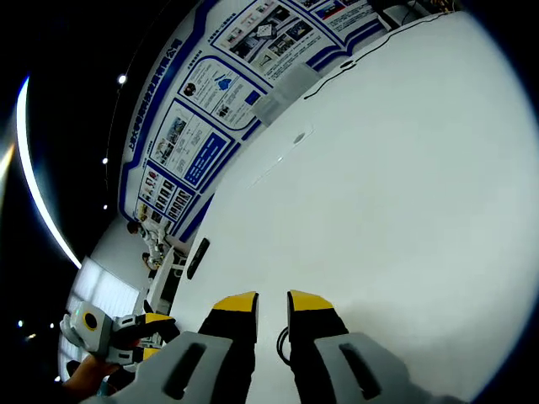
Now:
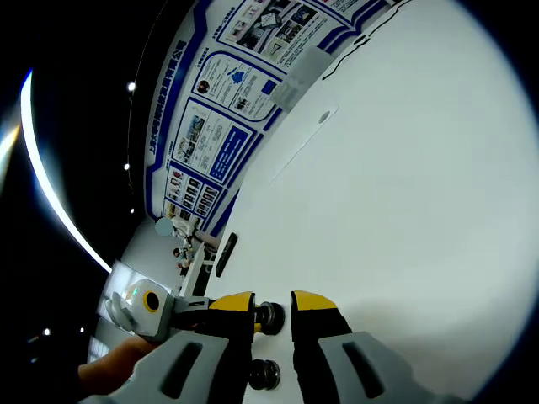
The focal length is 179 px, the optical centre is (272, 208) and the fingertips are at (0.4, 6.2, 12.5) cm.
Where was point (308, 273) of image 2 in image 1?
[285, 276]
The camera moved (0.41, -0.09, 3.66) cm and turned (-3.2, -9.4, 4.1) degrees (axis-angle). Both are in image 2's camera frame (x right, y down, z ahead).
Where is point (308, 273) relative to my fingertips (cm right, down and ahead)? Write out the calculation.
In image 1: (285, 276)
Lens distortion: too large to triangulate
Depth by eye ~ 19.0 cm
Right of the camera ~ 4.0 cm
Down from the camera ~ 7.4 cm
Offset = (right, down, depth) - fingertips = (4.0, 7.4, 19.0) - (0.4, 6.2, 12.5) = (3.6, 1.2, 6.5) cm
Would the fingertips close on that exact spot? no
